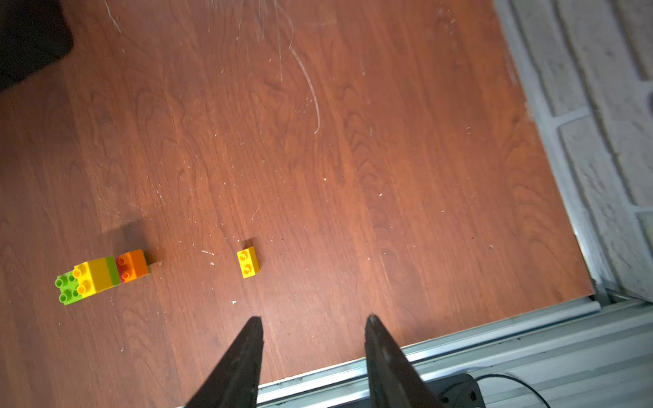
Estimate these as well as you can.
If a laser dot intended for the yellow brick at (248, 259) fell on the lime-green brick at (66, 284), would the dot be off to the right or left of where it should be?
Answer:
left
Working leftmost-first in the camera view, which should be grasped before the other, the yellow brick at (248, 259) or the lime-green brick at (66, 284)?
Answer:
the lime-green brick
